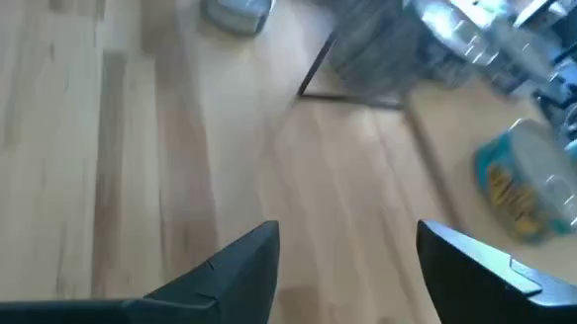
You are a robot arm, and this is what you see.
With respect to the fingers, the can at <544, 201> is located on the right.
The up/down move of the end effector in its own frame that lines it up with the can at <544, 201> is 0.026 metres down.
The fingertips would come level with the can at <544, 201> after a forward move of 0.082 metres.
